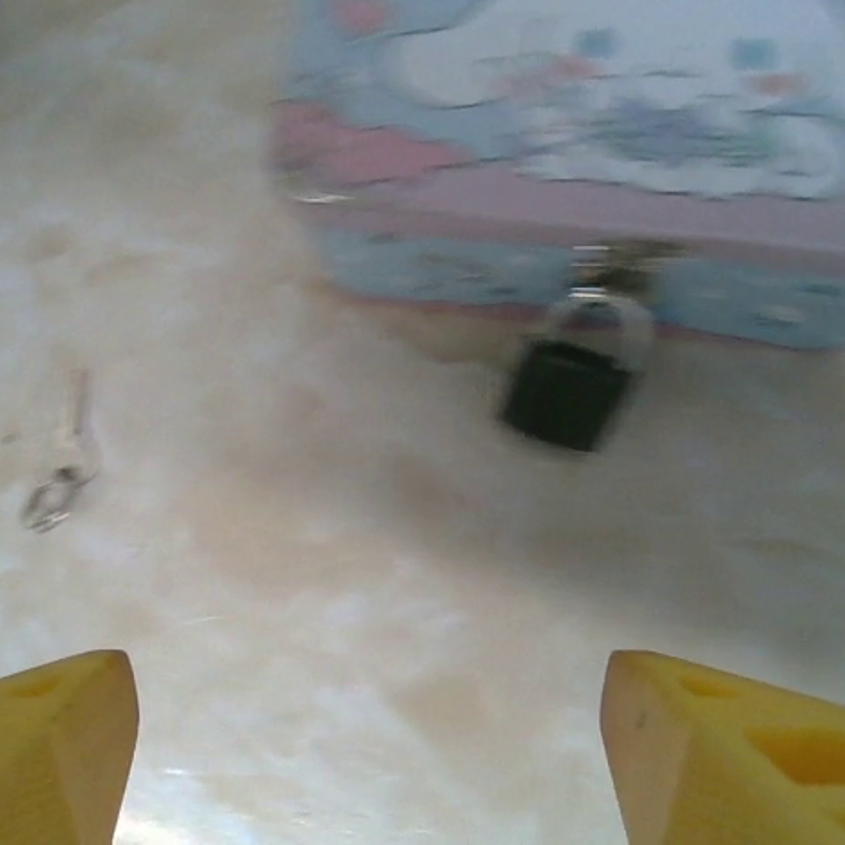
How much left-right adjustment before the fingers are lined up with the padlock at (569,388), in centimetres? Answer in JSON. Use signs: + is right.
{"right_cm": 5.6}
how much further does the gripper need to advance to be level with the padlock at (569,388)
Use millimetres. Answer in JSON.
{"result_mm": 113}
